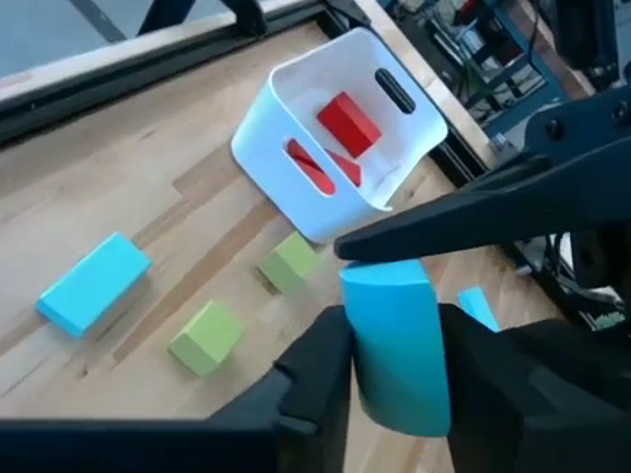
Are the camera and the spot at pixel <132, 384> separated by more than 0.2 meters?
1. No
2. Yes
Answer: 2
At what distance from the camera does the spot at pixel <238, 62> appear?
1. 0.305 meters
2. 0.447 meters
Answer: 2
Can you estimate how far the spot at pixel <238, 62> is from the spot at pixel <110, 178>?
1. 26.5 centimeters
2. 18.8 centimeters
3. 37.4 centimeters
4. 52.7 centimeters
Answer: 2
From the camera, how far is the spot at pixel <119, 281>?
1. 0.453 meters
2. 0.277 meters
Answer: 2
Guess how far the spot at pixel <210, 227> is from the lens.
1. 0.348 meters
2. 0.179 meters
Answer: 1
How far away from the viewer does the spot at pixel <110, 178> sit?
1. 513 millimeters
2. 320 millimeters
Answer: 2
